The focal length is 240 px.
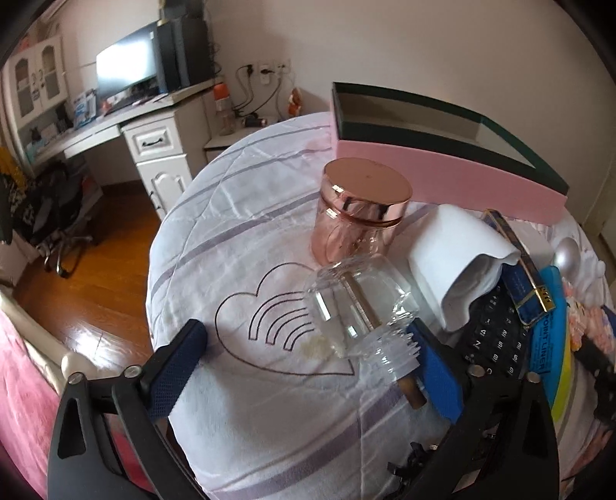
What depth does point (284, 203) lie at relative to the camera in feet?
0.550

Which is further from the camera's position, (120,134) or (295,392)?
(120,134)

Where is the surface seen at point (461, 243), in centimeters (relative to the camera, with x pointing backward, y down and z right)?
(-9.1, -0.4, 7.2)

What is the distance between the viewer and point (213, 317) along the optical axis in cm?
10.9

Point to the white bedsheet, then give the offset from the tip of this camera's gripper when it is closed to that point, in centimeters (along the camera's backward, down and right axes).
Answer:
(239, 239), offset (-1.3, -4.3, -3.9)

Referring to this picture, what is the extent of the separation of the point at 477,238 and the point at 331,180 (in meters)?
0.073

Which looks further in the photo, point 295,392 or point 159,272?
point 159,272

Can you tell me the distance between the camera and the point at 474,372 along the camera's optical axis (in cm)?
5.9

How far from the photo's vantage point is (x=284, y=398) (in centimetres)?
8.4

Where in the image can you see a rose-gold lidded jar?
(358, 208)

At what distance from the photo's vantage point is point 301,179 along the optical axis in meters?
0.191

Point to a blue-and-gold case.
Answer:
[520,269]

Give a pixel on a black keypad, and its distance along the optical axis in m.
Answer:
(497,335), 0.084 m

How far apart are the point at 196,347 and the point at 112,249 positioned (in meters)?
1.540

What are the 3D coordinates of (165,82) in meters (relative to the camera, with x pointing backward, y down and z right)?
(-0.717, -0.760, -0.606)

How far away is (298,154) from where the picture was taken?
22.4cm

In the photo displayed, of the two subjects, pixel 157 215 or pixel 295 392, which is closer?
pixel 295 392

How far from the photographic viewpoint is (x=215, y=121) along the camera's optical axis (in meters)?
0.959

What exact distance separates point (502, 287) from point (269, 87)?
133.9 centimetres

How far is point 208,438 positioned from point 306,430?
0.141 feet

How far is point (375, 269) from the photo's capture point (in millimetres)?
106

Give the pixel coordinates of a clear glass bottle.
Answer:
(354, 304)
